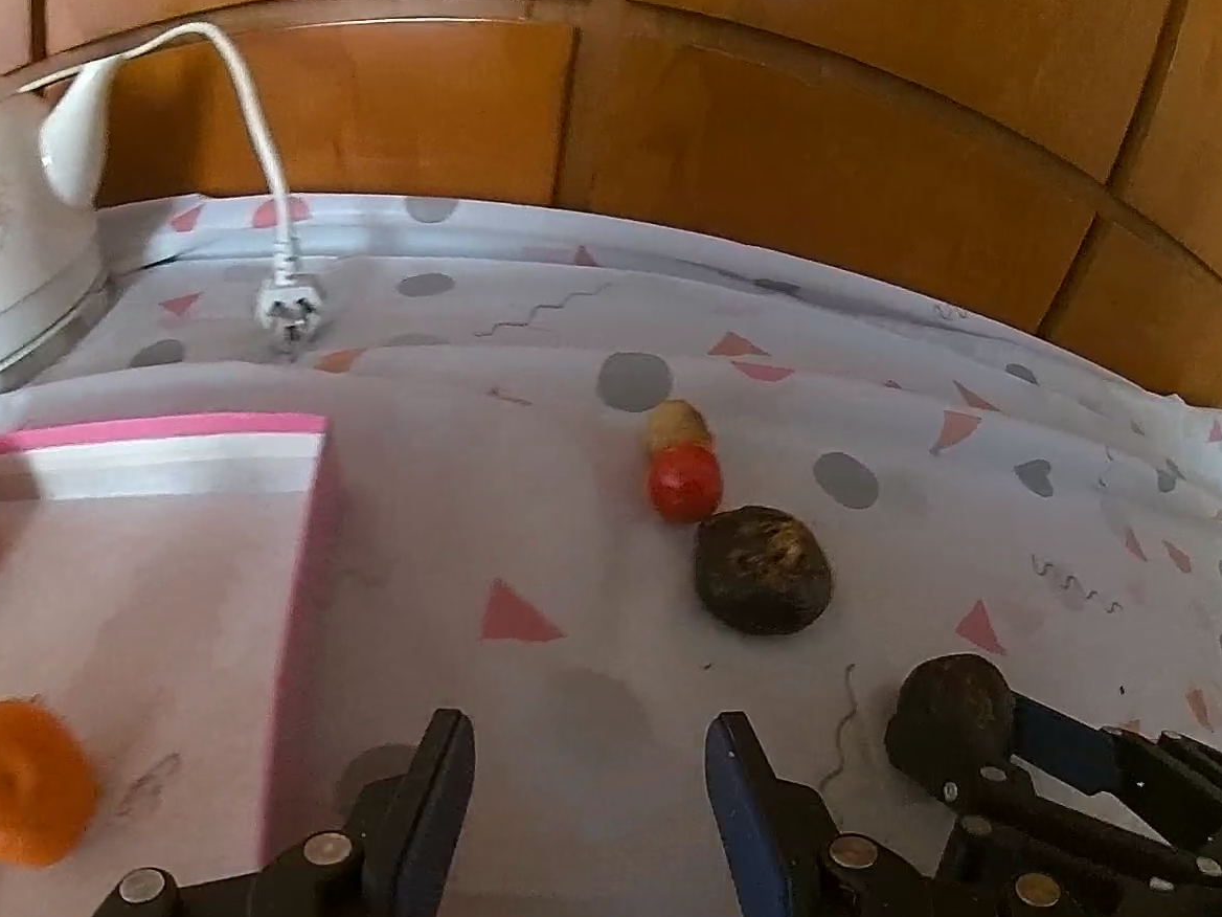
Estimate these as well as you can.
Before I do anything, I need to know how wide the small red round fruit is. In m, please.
Maybe 0.026m.
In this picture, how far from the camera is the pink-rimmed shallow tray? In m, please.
0.163m, roughly.
